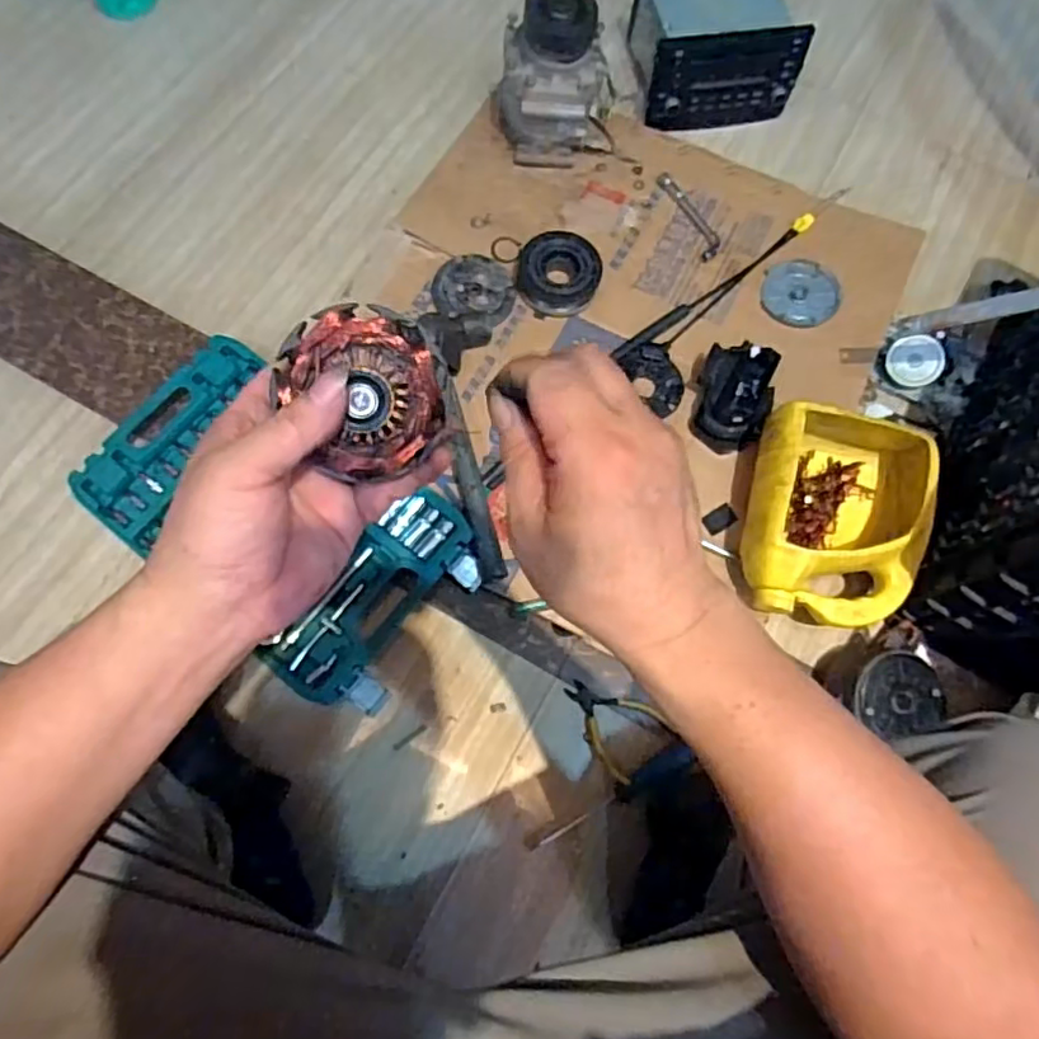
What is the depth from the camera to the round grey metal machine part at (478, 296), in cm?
92.4
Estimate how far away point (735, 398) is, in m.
0.82
